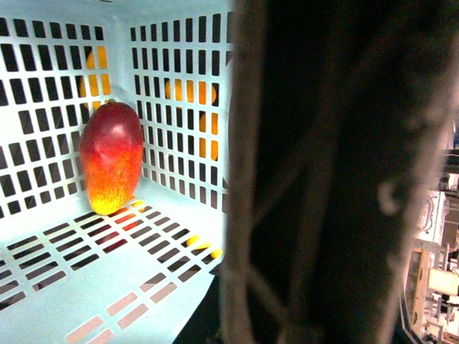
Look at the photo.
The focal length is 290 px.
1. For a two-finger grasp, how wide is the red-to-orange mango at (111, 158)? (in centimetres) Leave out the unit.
5.9
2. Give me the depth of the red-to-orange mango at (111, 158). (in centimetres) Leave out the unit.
27.3
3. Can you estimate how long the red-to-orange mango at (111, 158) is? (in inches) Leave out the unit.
4.5
